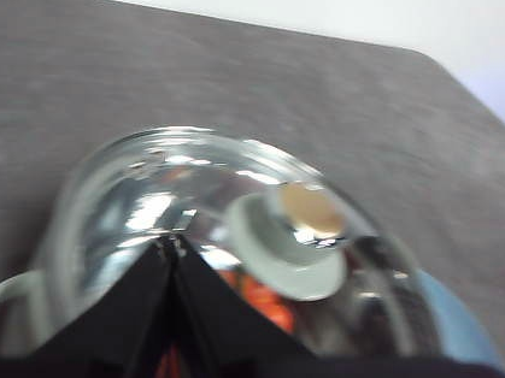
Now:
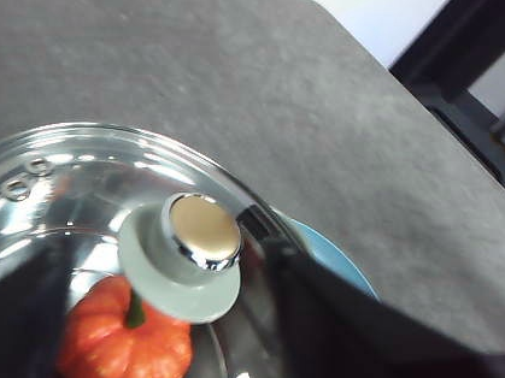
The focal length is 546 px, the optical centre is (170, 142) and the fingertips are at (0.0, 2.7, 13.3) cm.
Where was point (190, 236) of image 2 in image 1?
[295, 214]
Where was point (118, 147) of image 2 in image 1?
[226, 155]
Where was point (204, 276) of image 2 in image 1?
[307, 255]
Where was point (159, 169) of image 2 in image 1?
[264, 178]
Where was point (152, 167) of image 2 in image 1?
[257, 177]
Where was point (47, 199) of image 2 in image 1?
[161, 197]
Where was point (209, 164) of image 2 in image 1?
[312, 174]
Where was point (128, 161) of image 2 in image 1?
[234, 169]
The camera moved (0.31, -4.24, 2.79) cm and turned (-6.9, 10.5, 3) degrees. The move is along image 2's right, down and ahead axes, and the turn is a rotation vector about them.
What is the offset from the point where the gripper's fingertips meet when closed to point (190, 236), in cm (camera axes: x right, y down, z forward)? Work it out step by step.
Same point in image 1: (295, 214)
Lens distortion: small
With the camera's turn undone = (295, 214) rotated by (6.9, -10.5, -3) degrees = (194, 143)
Parallax in y = 143 - 236 = -93 px
Pixels from centre = 143 - 142 = 1 px
Depth = (focal length * move down - pixels from centre * move ahead) / parallax = (546 * (-4.24) - 1 * 2.79) / (-93) = (-2315.04 - 2.79) / (-93) = -2317.83 / (-93) = 24.9 cm
Right of the camera = (x - centre x) * depth / focal length = (190 - 170) * 24.9 / 546 = 0.9 cm
Down from the camera = (y - centre y) * depth / focal length = (236 - 142) * 24.9 / 546 = 4.3 cm
Offset = (right, down, depth) - fingertips = (0.9, 4.3, 24.9) - (0.0, 2.7, 13.3) = (0.9, 1.6, 11.6) cm
Would the fingertips close on that exact spot? no
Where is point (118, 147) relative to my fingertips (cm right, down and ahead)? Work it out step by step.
Same point in image 1: (226, 155)
Lens distortion: small
With the camera's turn undone = (226, 155) rotated by (6.9, -10.5, -3) degrees = (124, 89)
Parallax in y = 89 - 147 = -58 px
Pixels from centre = 89 - 142 = -53 px
Depth = (focal length * move down - pixels from centre * move ahead) / parallax = (546 * (-4.24) - (-53) * 2.79) / (-58) = (-2315.04 - (-147.87)) / (-58) = -2167.17 / (-58) = 37.4 cm
Right of the camera = (x - centre x) * depth / focal length = (118 - 170) * 37.4 / 546 = -3.6 cm
Down from the camera = (y - centre y) * depth / focal length = (147 - 142) * 37.4 / 546 = 0.3 cm
Offset = (right, down, depth) - fingertips = (-3.6, 0.3, 37.4) - (0.0, 2.7, 13.3) = (-3.6, -2.4, 24.1) cm
Would the fingertips close on that exact spot? no
